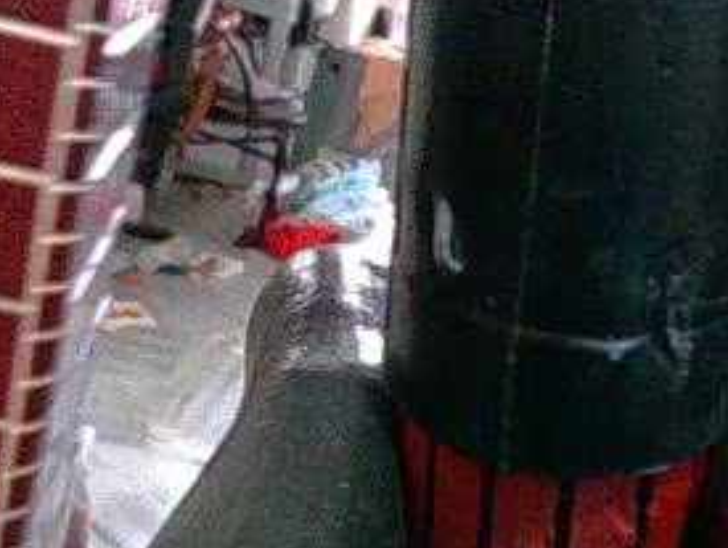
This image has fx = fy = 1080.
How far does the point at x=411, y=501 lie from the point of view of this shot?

roughly 70 mm

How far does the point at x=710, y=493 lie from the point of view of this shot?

roughly 67 mm

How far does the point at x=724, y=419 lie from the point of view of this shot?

roughly 66 mm

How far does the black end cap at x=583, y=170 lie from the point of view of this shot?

roughly 58 mm

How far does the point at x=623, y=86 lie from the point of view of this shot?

roughly 57 mm

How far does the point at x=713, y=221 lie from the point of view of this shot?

roughly 61 mm

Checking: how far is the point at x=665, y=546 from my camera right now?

roughly 67 mm

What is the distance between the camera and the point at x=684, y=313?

roughly 62 mm

